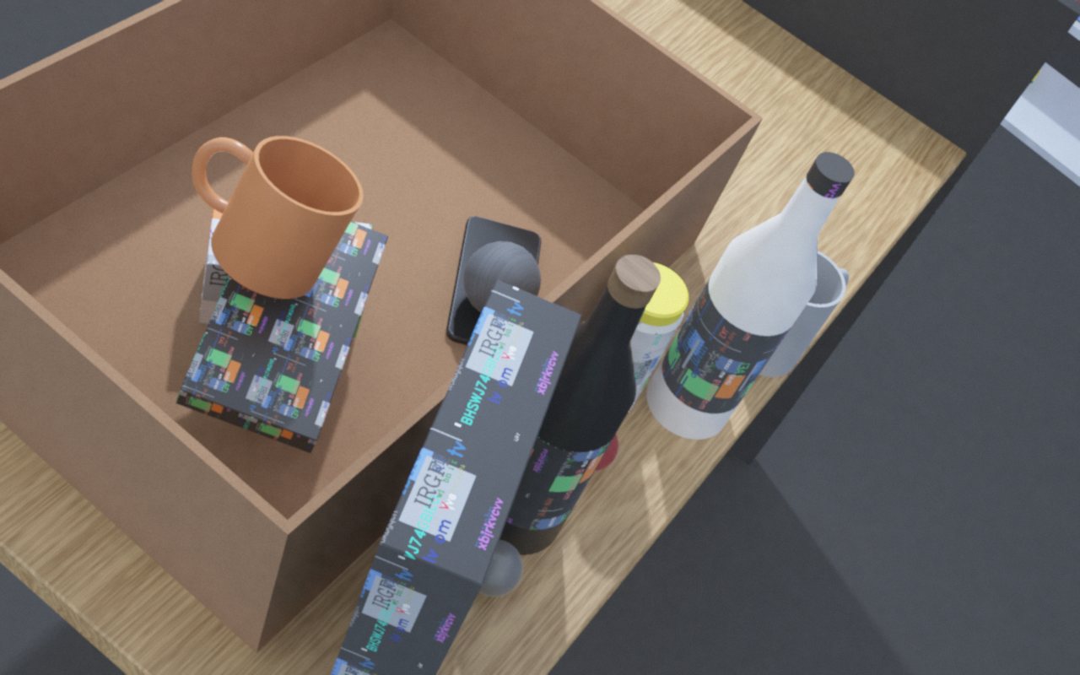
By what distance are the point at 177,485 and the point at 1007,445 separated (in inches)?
65.39

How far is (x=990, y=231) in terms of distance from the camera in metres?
2.532

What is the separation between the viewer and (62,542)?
96.2cm

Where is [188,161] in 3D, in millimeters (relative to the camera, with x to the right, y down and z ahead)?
(-312, -156, 1207)

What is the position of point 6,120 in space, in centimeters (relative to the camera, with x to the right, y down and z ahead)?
(-39.4, -16.1, 100.3)

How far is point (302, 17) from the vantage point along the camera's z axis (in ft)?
4.114

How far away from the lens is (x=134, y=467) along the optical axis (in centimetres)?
90.6

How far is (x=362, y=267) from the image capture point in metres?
1.060

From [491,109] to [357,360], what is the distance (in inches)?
14.00

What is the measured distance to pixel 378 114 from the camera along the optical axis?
4.297 ft

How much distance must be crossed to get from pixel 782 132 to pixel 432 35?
39.2 centimetres

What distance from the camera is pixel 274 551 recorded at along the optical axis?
847mm

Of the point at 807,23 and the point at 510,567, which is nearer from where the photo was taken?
the point at 510,567

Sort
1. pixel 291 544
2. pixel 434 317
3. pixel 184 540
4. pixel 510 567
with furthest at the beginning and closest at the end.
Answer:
pixel 434 317 > pixel 510 567 > pixel 184 540 > pixel 291 544

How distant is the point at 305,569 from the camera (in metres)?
0.911

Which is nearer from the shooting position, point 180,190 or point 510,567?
point 510,567

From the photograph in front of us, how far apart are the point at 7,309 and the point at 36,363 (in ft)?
0.138
